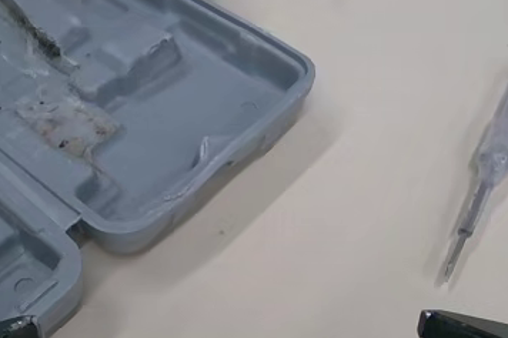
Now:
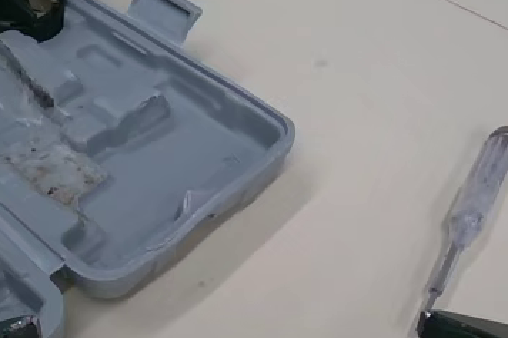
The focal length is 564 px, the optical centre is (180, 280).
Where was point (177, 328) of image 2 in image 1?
[198, 280]
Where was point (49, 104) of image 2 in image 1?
[55, 54]
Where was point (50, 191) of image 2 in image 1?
[62, 144]
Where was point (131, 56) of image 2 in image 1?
[139, 0]
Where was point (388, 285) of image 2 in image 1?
[416, 230]
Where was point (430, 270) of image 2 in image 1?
[458, 210]
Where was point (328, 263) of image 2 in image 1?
[353, 209]
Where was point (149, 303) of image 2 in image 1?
[168, 255]
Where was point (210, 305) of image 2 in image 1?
[231, 256]
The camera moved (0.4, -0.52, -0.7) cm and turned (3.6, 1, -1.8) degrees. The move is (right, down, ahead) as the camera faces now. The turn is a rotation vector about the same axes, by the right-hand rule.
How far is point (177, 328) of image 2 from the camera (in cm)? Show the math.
Match in image 1: (198, 280)
Lens distortion: small
Without the rotation = (198, 280) rotated by (-3.6, -1, 1.8) degrees = (188, 316)
Parallax in y = 316 − 328 = -12 px
Pixels from centre = 316 − 280 = 36 px
Depth = (focal length × move down − pixels from centre × move ahead) ÷ parallax = (564 × (-0.52) − 36 × (-0.7)) ÷ (-12) = (-293.28 − (-25.2)) ÷ (-12) = -268.08 ÷ (-12) = 22.3 cm
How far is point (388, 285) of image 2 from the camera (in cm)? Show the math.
Match in image 1: (416, 230)
Lens distortion: small
Without the rotation = (416, 230) rotated by (-3.6, -1, 1.8) degrees = (405, 273)
Parallax in x = 405 − 388 = 17 px
Pixels from centre = 405 − 180 = 225 px
Depth = (focal length × move right − pixels from centre × move ahead) ÷ parallax = (564 × 0.4 − 225 × (-0.7)) ÷ 17 = (225.6 − (-157.5)) ÷ 17 = 383.1 ÷ 17 = 22.5 cm
